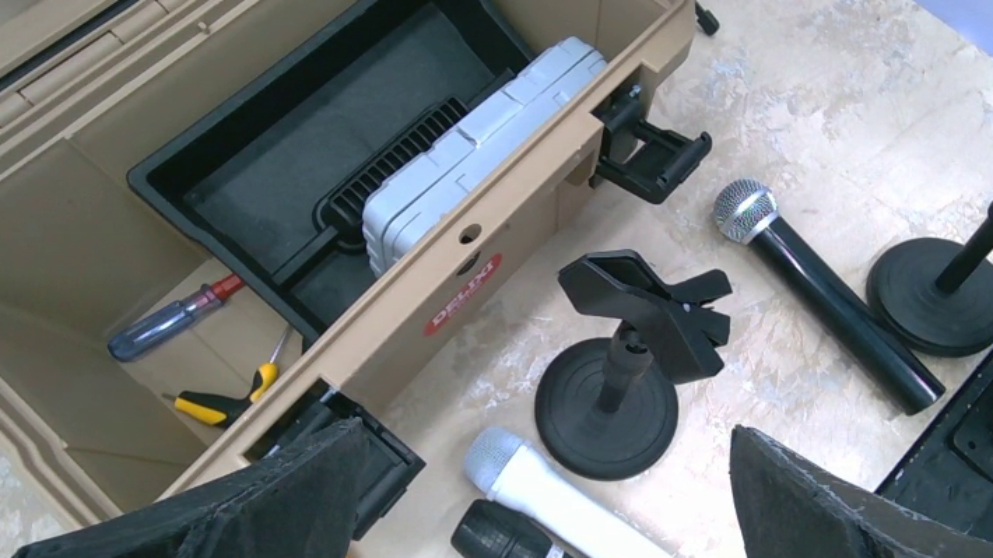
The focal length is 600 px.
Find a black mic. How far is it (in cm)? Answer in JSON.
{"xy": [747, 217], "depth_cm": 48.1}
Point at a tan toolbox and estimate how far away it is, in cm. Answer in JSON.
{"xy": [99, 88], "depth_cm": 33.7}
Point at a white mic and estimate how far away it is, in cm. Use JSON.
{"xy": [512, 473], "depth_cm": 40.6}
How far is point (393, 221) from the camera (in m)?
0.341
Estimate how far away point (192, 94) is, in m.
0.378
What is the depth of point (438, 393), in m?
0.466
